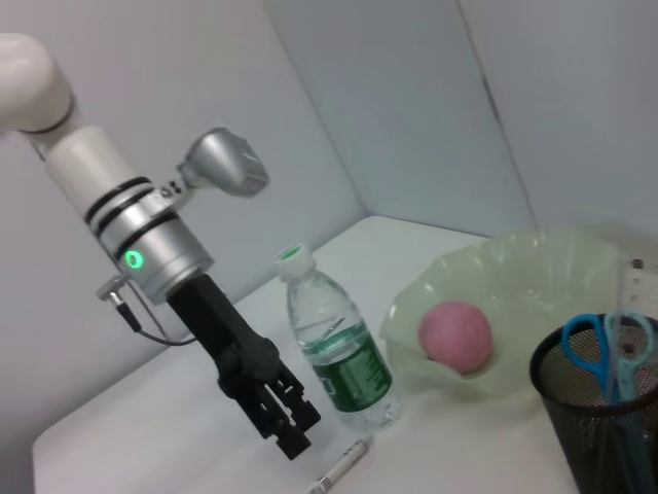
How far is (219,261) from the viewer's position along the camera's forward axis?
936mm

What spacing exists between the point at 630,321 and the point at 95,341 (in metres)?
0.723

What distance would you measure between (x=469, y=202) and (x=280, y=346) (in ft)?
0.952

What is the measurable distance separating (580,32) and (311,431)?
41.6 centimetres

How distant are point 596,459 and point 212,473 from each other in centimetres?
37.5

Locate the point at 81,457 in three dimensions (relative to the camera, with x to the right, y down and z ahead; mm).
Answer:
(-298, 245, 738)

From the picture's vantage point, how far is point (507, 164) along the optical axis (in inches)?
25.90

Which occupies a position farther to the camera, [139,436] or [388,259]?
[388,259]

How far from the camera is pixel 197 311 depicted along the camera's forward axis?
47.2 cm

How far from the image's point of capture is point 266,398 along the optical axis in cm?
46.9

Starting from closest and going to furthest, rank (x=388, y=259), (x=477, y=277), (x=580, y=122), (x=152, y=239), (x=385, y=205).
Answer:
(x=152, y=239), (x=580, y=122), (x=477, y=277), (x=388, y=259), (x=385, y=205)

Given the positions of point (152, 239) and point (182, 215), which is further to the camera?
point (182, 215)

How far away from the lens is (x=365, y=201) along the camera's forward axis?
100.3 centimetres

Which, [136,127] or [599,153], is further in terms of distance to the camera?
[136,127]

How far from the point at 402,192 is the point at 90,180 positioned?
49.7 centimetres

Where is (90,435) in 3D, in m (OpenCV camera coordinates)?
(-0.302, 0.230, 0.775)

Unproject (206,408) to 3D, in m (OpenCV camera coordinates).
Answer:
(-0.148, 0.182, 0.713)

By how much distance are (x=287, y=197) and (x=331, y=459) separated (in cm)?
50.3

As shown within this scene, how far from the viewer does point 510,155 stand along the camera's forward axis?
0.647 m

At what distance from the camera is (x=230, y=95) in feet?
2.954

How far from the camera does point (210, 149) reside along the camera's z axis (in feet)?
1.572

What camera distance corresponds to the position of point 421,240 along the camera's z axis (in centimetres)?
85.1

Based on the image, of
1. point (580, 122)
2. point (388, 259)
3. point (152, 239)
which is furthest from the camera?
point (388, 259)
